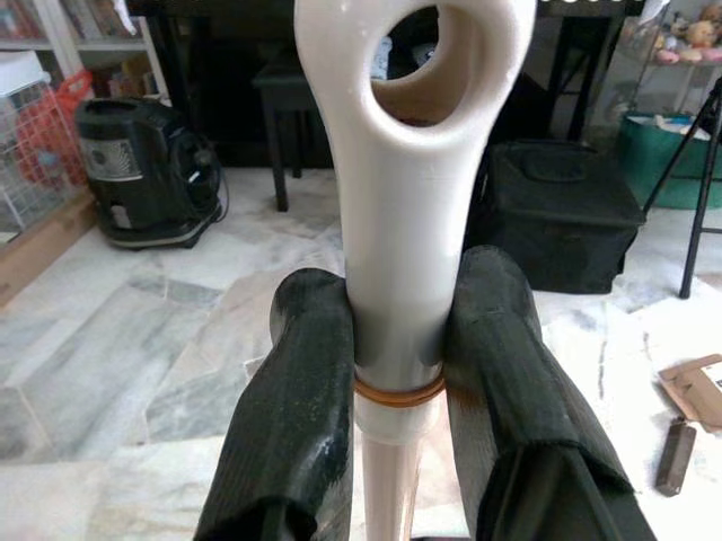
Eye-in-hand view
depth of the broom seen at column 395, row 225
About 6.9 centimetres.
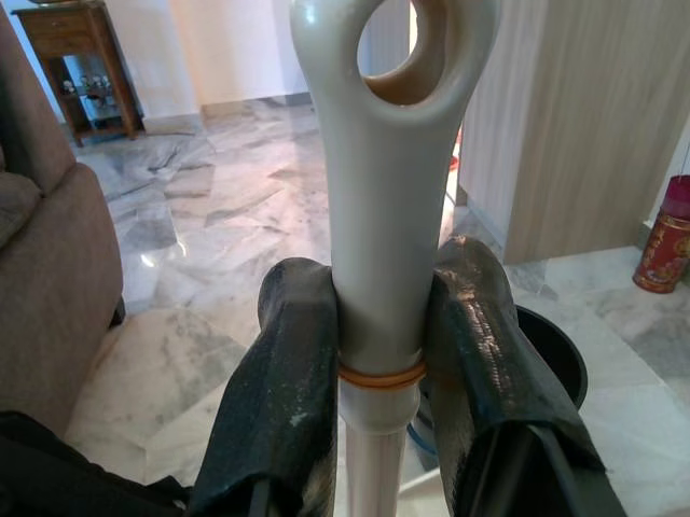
depth of pixel column 565, row 232
About 129.6 centimetres.
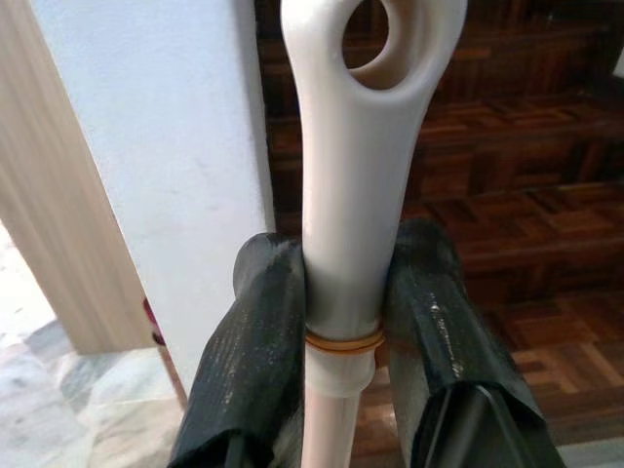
depth of the cream broom handle seen at column 361, row 184
About 7.0 centimetres.
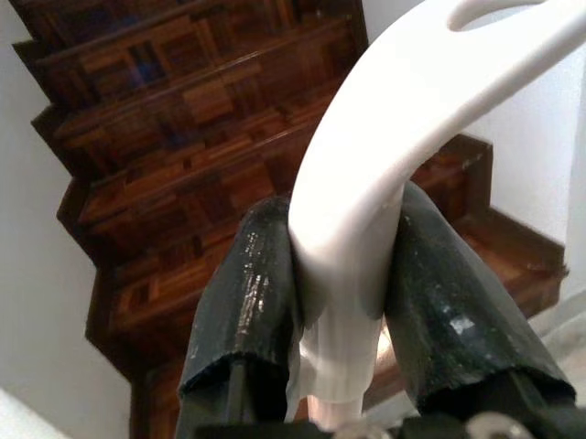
depth of pixel column 550, row 230
About 71.6 centimetres.
